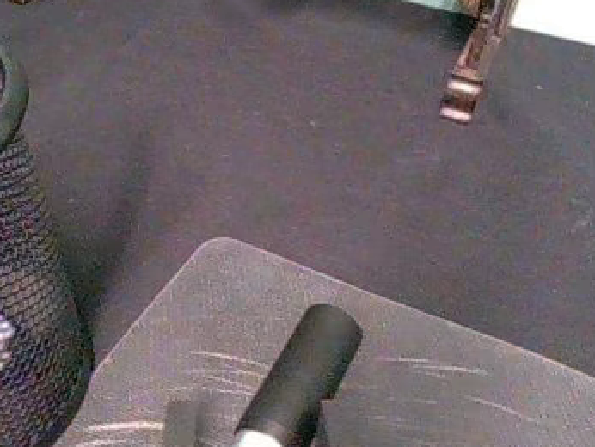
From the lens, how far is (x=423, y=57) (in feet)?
1.134

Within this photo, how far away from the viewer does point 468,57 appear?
303 millimetres

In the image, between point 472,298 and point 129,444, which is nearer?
point 129,444

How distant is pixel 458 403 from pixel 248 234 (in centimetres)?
9.2

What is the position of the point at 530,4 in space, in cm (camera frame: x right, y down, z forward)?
(12.1, -11.5, 36.5)

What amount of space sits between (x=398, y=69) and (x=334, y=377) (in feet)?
0.626

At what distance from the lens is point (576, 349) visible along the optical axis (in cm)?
22.0

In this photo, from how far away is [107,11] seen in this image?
36.7cm

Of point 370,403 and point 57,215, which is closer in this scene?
point 370,403

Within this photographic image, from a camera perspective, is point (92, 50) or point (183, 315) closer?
point (183, 315)

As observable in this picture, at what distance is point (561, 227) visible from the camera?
260 mm

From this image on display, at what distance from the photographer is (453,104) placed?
12.02 inches

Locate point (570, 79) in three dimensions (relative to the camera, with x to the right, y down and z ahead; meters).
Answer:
(0.130, -0.069, 0.337)

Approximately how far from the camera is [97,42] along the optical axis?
0.343 metres

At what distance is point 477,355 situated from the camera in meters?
0.216

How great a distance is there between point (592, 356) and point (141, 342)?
0.458 ft

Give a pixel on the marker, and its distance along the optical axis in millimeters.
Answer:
(276, 408), 178 millimeters

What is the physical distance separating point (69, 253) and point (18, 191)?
0.095 m
